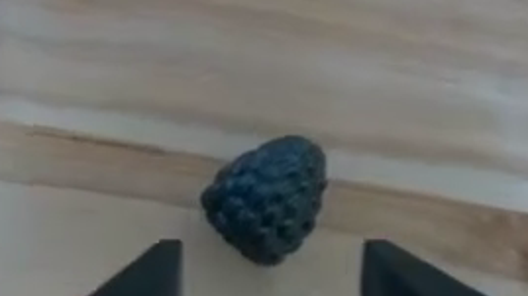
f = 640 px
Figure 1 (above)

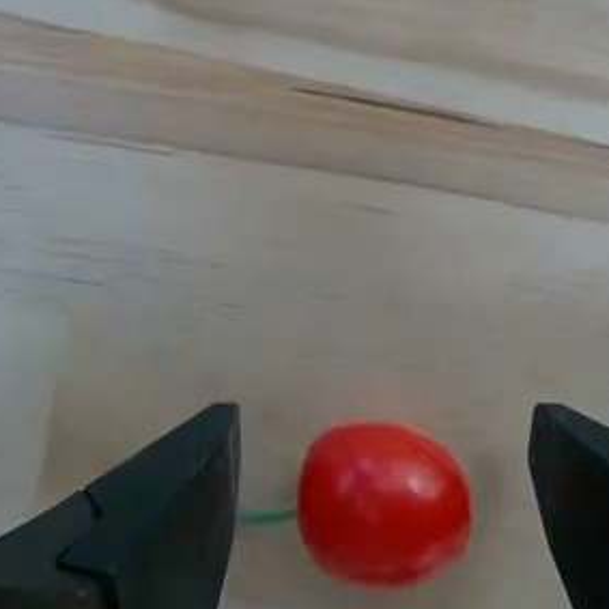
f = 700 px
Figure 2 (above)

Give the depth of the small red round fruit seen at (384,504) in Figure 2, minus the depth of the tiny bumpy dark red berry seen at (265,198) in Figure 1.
-21 mm
